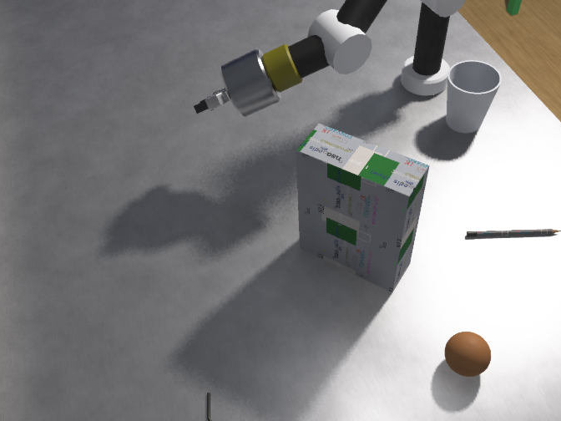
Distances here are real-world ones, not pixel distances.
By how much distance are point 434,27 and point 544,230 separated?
37.9 cm

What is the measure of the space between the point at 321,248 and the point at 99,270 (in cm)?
34.1

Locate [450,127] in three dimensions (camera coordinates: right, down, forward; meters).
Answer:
(0.295, -0.145, 1.120)

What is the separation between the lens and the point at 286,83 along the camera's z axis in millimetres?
925

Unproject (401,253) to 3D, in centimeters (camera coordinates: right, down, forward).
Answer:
(16.0, 5.7, 85.2)

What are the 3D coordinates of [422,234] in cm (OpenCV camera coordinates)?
(21.7, 3.6, 98.1)

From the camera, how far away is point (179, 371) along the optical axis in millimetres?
856

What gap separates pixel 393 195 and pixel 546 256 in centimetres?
32.2

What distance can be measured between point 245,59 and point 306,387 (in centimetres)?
46.4

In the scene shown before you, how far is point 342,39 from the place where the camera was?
0.879 metres

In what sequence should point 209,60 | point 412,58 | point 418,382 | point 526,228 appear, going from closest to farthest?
1. point 418,382
2. point 526,228
3. point 412,58
4. point 209,60

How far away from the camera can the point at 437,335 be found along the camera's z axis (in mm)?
874

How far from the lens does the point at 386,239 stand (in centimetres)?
83.6

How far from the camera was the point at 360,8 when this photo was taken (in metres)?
0.891

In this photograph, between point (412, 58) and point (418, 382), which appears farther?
point (412, 58)

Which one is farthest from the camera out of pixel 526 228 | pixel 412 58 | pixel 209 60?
pixel 209 60

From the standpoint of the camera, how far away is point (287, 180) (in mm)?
1064

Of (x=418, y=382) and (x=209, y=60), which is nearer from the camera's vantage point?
(x=418, y=382)

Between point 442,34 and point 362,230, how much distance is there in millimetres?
439

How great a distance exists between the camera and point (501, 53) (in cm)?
251.8

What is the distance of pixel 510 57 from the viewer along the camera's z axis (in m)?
2.502

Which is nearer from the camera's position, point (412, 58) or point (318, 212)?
point (318, 212)

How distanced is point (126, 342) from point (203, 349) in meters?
0.111
